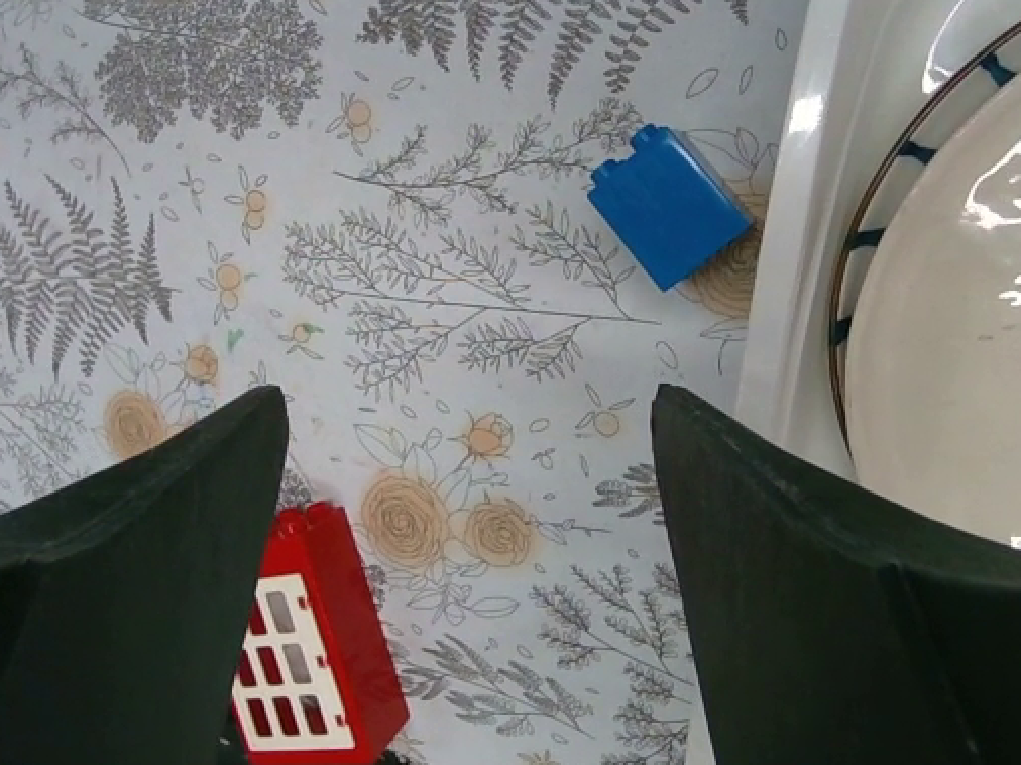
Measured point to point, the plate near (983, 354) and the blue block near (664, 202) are 9.4 centimeters apart.
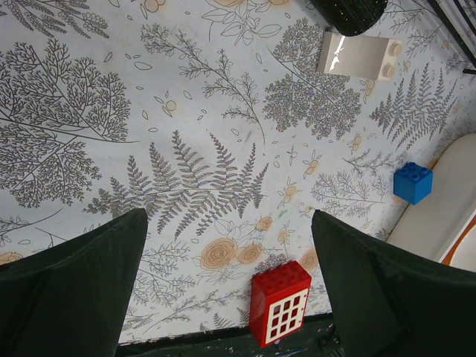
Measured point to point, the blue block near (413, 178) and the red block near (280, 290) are 21.5 centimeters apart.
